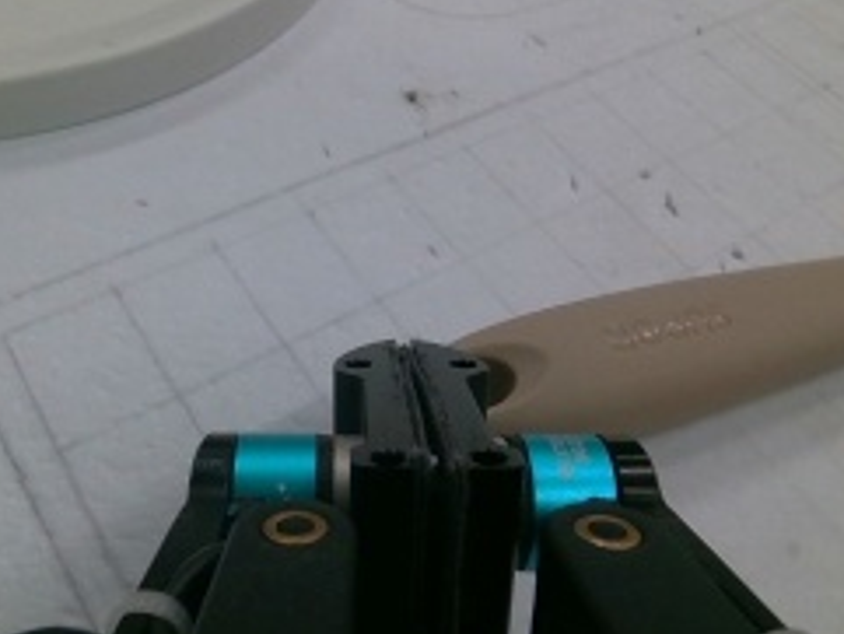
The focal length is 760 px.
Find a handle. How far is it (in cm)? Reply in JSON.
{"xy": [621, 362], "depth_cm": 10.4}
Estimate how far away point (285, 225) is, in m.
0.14
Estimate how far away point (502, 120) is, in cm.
16.9
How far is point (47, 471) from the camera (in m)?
0.11
